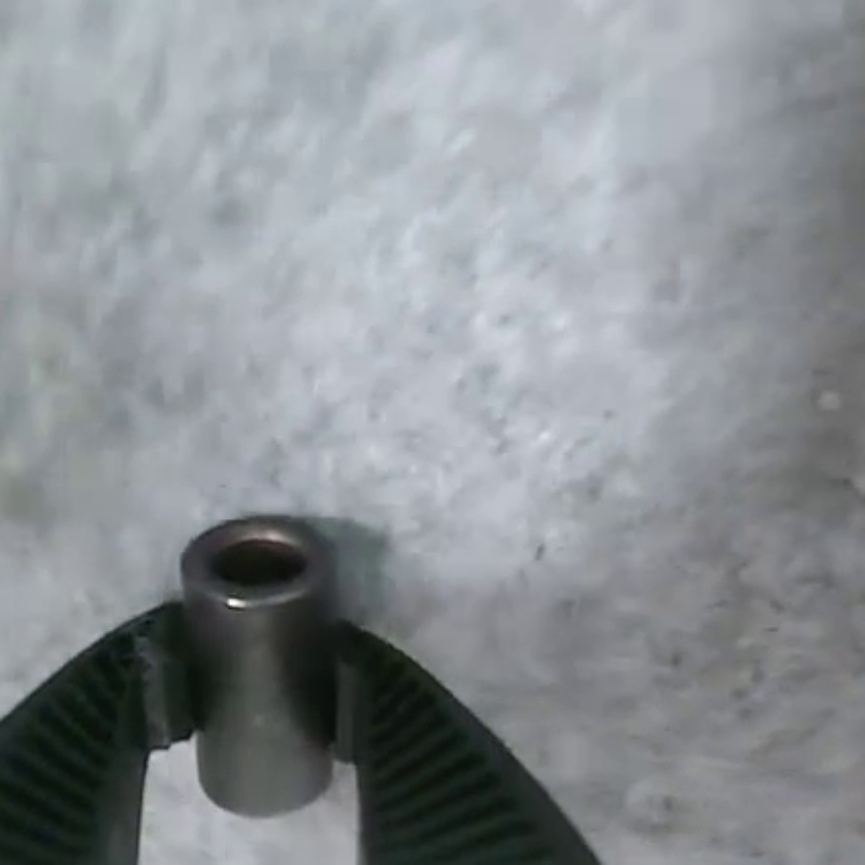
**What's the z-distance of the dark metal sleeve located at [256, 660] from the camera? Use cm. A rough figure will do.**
11

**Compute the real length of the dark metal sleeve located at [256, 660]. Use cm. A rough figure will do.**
4

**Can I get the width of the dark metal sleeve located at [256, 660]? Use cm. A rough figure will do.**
2

